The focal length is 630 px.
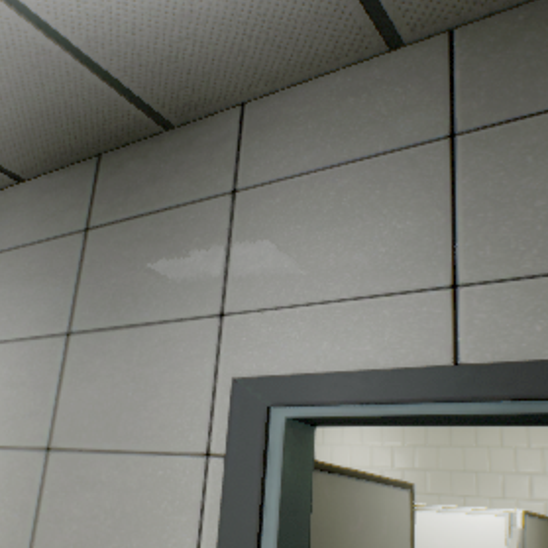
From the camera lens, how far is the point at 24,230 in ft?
10.1

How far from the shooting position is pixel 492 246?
1786 mm

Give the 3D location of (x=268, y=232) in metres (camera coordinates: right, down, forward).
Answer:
(-0.03, -0.14, 2.23)

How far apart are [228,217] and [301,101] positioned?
1.64 feet

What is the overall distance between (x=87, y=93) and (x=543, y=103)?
1.64 meters

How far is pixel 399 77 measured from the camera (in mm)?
2163

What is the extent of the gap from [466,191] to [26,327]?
199cm

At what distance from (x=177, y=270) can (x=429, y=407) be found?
1.12 metres

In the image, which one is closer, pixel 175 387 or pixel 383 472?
pixel 175 387

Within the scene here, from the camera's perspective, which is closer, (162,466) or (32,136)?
(162,466)

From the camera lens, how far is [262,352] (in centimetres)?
207

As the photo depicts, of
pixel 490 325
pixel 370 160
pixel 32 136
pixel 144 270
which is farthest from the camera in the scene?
pixel 32 136

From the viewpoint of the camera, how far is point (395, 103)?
214 centimetres

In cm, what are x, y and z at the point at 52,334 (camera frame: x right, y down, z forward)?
(-98, 27, 269)

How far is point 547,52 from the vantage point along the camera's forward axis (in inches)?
75.2

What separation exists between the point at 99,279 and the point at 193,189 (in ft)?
1.87

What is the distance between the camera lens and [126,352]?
2405 millimetres

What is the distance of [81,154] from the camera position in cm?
292

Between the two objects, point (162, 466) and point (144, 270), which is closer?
point (162, 466)

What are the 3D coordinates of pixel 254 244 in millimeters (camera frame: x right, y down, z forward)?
(-76, -98, 2247)

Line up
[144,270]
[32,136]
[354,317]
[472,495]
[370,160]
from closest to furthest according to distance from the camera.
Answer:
[354,317]
[370,160]
[144,270]
[32,136]
[472,495]

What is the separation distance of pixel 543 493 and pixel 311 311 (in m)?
5.02

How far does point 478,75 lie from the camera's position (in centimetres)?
201
